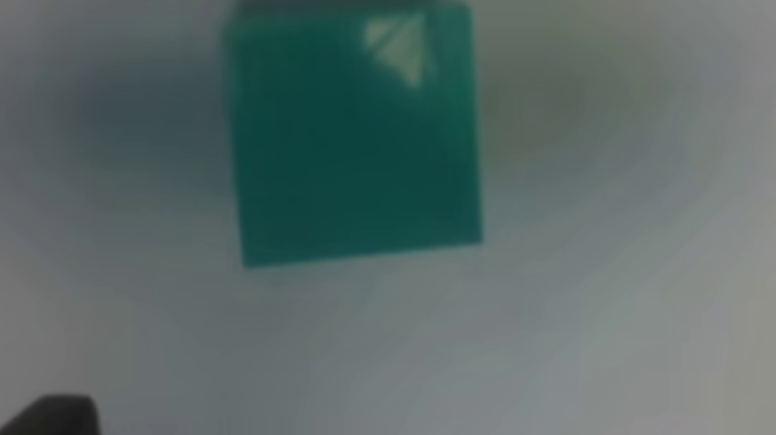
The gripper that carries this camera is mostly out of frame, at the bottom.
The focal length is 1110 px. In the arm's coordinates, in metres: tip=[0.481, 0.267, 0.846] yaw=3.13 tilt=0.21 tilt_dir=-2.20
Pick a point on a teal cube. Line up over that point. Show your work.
Teal cube: pixel (354, 130)
Going straight down, the gripper lands at: (412, 269)
Offset right in the image ≈ -0.009 m
Offset up in the image ≈ 0.023 m
Image right, in the arm's axes = (cos(yaw), sin(yaw)) = (cos(3.13), sin(3.13)) = (-1.000, 0.012)
Image up, in the arm's axes = (-sin(yaw), cos(yaw)) = (-0.012, -1.000)
Move = offset right × image right + offset up × image up = -0.009 × (-1.000, 0.012) + 0.023 × (-0.012, -1.000) = (0.009, -0.023) m
Target = tip + move = (0.481, 0.267) + (0.009, -0.023) = (0.490, 0.244) m
Distance to move = √(0.009² + (-0.023)²) = 0.025 m
Lined up before the move (within 0.02 m)? 0.025 ≥ 0.02, so no
